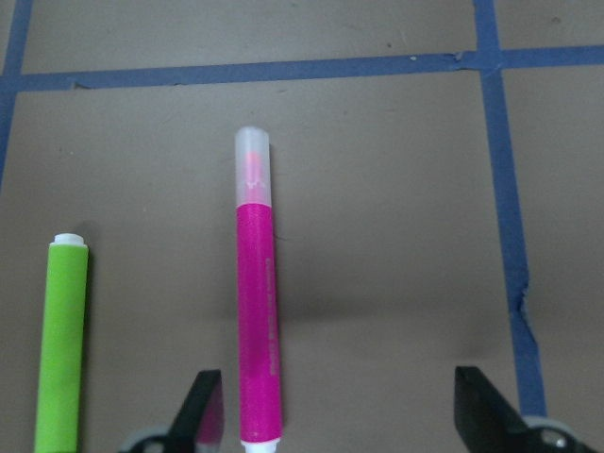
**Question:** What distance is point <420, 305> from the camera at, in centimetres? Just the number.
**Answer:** 18.3

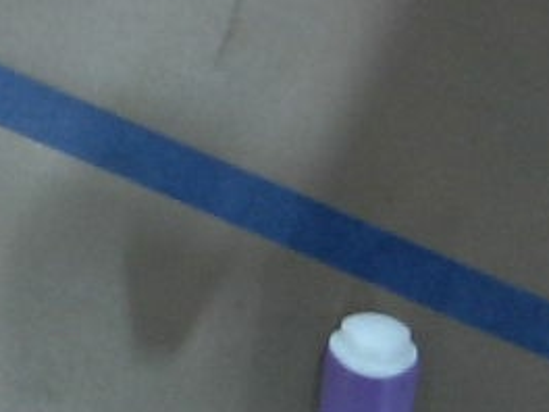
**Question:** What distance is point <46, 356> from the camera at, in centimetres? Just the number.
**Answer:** 17.9

